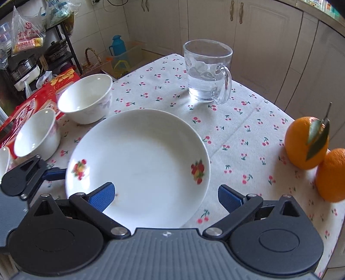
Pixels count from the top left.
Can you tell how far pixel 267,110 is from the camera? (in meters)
0.260
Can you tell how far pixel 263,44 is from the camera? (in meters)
0.636
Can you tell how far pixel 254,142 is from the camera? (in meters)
0.226
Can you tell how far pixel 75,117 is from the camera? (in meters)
0.234
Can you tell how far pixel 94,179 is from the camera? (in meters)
0.207
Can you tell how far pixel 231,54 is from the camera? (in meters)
0.200
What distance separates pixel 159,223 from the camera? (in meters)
0.166
